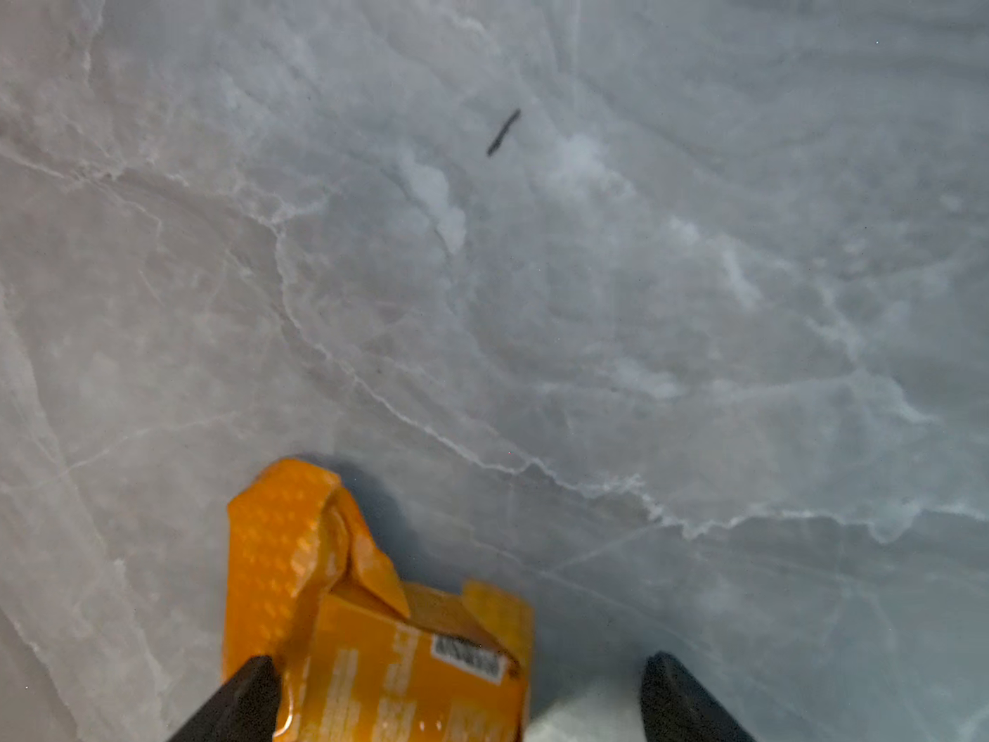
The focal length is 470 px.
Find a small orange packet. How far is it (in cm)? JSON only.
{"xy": [401, 663], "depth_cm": 8.7}
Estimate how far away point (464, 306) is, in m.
0.104
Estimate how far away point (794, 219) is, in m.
0.093
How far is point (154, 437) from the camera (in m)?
0.117
